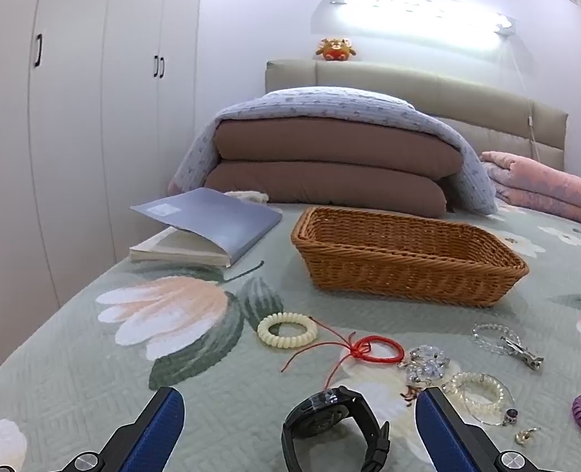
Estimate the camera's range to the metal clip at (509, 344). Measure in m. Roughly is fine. ~0.28 m.
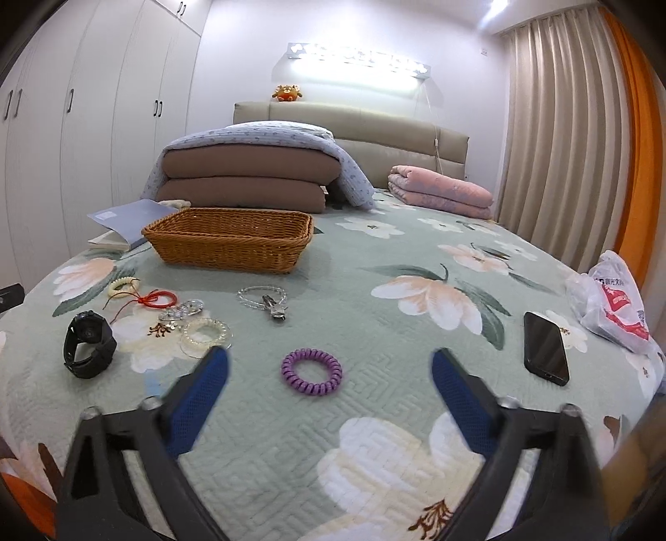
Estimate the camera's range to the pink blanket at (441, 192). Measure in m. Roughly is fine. ~1.28 m.
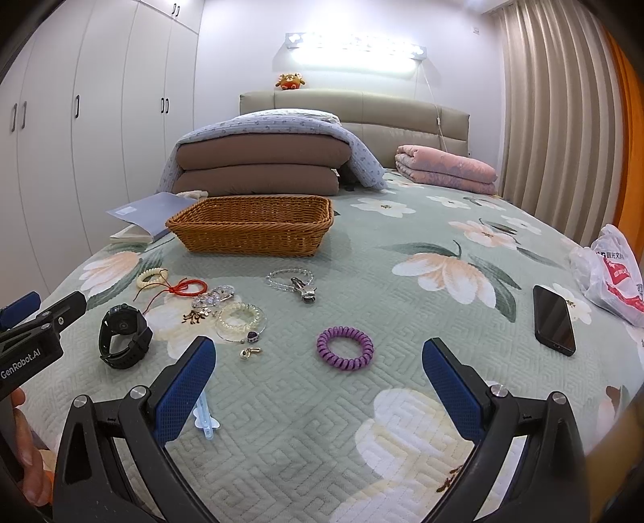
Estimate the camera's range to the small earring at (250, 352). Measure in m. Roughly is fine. ~0.22 m.
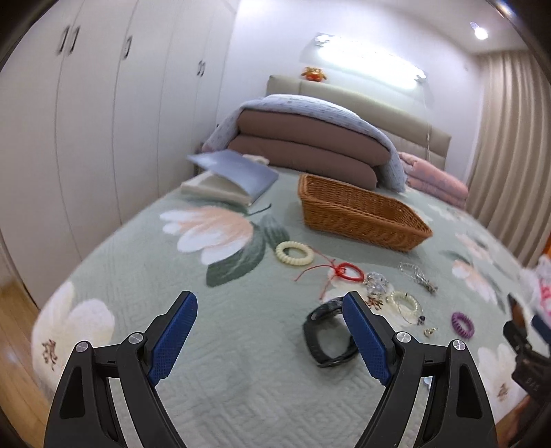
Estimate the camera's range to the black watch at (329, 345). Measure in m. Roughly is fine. ~0.19 m.
